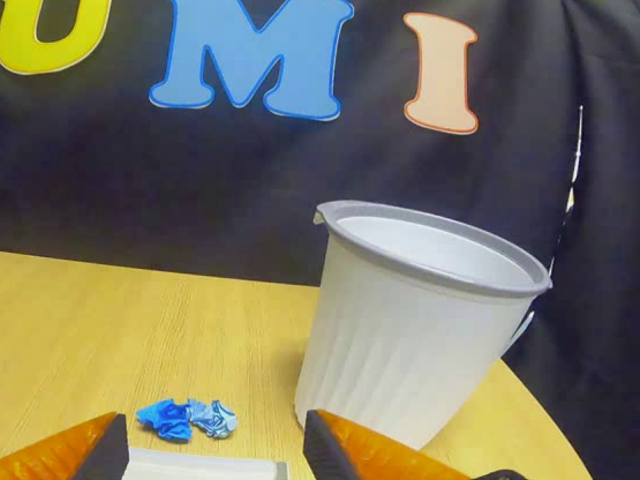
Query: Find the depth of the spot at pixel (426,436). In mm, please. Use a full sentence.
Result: The spot at pixel (426,436) has a depth from the camera of 329 mm.
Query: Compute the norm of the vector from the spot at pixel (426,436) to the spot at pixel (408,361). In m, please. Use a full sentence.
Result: The estimated distance from the spot at pixel (408,361) to the spot at pixel (426,436) is 0.127 m.
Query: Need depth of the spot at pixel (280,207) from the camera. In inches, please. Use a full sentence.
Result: From the viewpoint of this photo, the spot at pixel (280,207) is 28.6 in away.
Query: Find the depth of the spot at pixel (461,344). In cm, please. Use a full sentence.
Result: The spot at pixel (461,344) has a depth from the camera of 27.2 cm.
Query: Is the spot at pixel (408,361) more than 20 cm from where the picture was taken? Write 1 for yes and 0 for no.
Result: 1
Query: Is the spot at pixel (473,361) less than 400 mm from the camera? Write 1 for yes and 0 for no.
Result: 1
